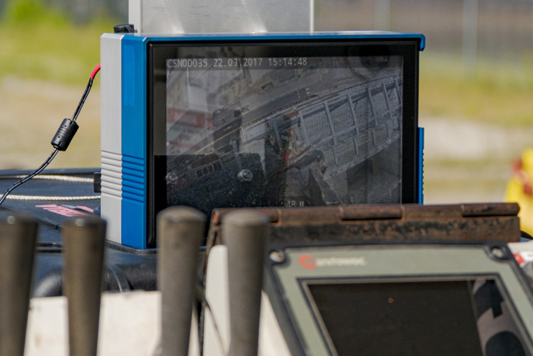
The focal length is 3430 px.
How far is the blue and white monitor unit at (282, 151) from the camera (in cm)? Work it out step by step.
Opposite edges: (100, 139), (420, 135)
Real size ≈ 28.4 cm
Size in pixels = √((420 - 100)² + (139 - 135)²) = 320 px
Distance from the camera = focal length × real size / size in pixels = 3430 × 28.4 / 320 = 304.4 cm
